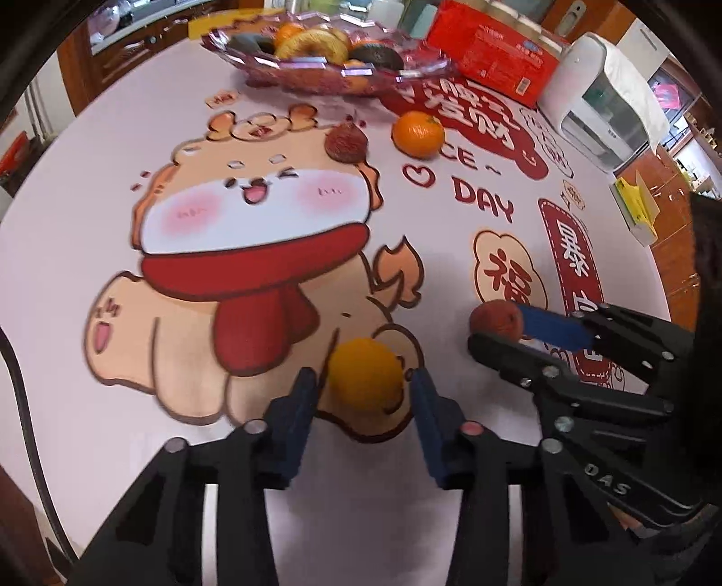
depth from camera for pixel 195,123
About 180 millimeters.
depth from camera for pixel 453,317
About 167 millimeters.
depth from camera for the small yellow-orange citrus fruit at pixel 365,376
About 115 millimeters.
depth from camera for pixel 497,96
About 373 millimeters.
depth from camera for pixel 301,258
About 157 millimeters.
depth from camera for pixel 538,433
About 153 millimeters.
